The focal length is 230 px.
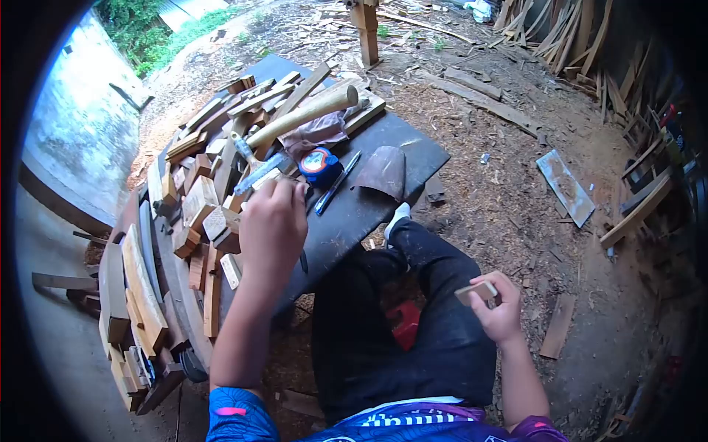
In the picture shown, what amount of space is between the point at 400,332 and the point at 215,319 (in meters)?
0.47

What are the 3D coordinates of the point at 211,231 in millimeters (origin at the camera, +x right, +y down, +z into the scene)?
(-202, 8, 251)

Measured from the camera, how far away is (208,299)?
32.6 centimetres

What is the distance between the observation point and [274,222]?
0.23 m

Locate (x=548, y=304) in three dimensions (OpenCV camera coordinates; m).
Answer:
(1.024, 0.439, 0.888)

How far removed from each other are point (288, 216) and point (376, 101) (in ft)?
1.03

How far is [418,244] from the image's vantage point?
768 mm

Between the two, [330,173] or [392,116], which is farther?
[392,116]

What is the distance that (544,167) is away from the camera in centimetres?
115.0

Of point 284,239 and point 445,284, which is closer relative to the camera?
point 284,239

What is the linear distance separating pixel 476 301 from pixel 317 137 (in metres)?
0.39

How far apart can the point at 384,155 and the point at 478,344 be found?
45.1 centimetres

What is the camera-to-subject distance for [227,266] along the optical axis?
0.35 meters

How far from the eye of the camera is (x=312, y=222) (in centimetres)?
36.8

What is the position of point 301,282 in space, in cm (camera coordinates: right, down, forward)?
(-9.7, 8.8, 33.9)

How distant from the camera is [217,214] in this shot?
25.7 centimetres

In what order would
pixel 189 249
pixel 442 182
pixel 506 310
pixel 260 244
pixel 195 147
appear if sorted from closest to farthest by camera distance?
1. pixel 260 244
2. pixel 506 310
3. pixel 189 249
4. pixel 195 147
5. pixel 442 182

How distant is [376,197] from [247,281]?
0.23 m

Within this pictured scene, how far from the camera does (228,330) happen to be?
234 mm

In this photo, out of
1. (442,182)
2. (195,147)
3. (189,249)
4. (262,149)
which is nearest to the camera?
(189,249)

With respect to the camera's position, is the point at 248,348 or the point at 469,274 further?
the point at 469,274

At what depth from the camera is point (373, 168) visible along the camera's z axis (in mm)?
354

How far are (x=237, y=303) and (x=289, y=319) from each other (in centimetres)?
82.5
